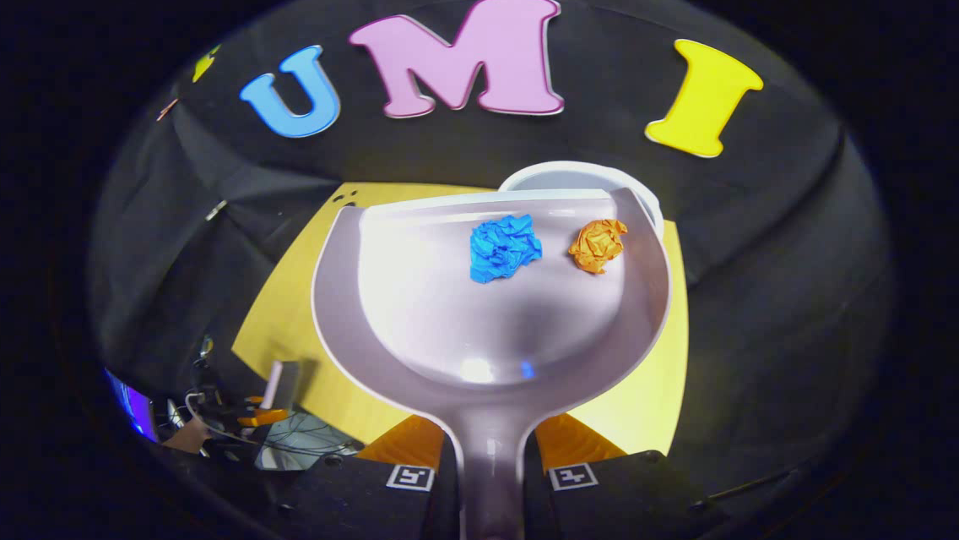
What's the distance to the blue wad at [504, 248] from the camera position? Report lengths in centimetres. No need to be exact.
17 cm
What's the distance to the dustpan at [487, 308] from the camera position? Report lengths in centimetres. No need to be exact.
16 cm
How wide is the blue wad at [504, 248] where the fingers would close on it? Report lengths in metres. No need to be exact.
0.04 m
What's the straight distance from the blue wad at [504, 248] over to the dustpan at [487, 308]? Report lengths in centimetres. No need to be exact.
4 cm
